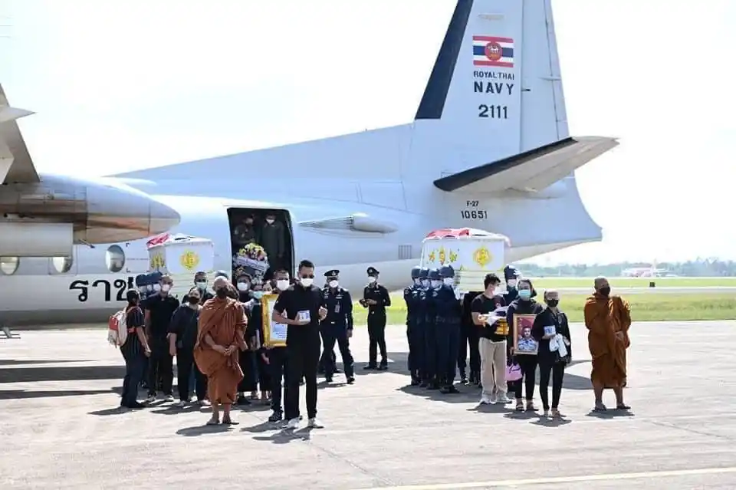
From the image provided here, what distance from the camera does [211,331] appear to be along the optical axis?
32.1ft

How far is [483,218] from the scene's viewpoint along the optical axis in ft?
59.0

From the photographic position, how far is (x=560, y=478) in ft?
23.5

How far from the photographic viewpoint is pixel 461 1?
19.1 metres

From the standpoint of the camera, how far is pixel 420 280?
13.8 m

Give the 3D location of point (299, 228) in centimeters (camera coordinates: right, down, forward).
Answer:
(-122, -30, 1647)

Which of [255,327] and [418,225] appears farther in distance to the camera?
[418,225]

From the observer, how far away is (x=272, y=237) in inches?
658

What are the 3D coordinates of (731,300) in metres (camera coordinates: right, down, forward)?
(19.43, 3.00, 49.47)

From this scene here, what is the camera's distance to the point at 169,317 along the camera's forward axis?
1214 centimetres

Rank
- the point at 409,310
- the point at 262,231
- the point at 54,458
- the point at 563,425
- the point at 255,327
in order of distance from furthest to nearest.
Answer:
the point at 262,231 > the point at 409,310 > the point at 255,327 > the point at 563,425 > the point at 54,458

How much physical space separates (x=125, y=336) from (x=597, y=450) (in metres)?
5.89

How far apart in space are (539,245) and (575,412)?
804cm

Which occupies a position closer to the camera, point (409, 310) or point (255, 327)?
point (255, 327)

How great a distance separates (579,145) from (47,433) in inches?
373

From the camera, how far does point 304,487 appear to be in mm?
6914

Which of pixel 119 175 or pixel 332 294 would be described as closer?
pixel 332 294

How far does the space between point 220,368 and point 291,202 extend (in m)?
7.41

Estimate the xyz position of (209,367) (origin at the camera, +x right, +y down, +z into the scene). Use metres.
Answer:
(-1.68, 1.30, 9.79)

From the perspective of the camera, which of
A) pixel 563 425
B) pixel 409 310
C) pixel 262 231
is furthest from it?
pixel 262 231

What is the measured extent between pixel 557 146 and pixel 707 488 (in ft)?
29.7

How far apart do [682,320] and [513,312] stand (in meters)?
23.5

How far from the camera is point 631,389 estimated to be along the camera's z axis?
13078mm
